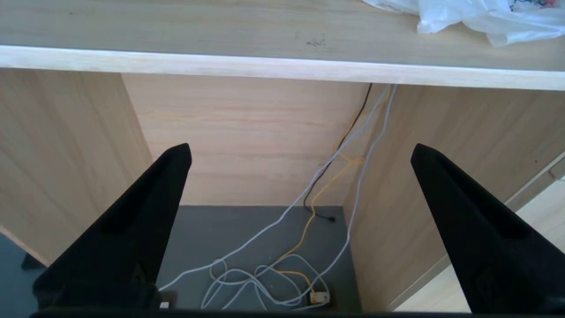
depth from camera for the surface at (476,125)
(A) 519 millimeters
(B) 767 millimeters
A
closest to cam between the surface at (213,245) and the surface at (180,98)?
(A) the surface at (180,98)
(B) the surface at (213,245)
A
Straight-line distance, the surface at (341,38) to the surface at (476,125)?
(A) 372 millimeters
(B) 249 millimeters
A
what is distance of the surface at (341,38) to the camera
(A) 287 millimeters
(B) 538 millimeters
A
